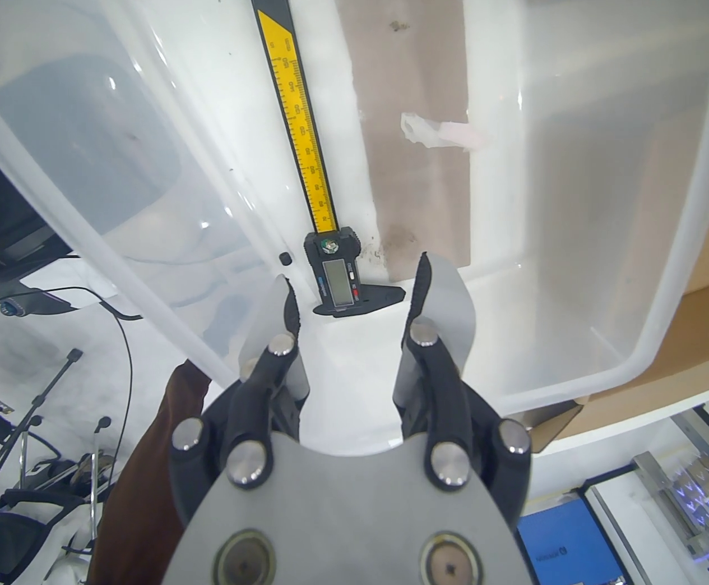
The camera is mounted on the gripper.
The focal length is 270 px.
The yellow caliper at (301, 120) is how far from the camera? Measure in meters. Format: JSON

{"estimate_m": 0.132}

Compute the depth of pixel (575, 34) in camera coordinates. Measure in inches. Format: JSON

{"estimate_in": 3.6}

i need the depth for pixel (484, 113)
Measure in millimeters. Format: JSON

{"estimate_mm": 140}

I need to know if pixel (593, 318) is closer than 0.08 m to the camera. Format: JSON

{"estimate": false}

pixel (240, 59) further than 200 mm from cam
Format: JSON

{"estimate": false}

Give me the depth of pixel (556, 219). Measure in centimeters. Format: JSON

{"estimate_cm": 14.9}

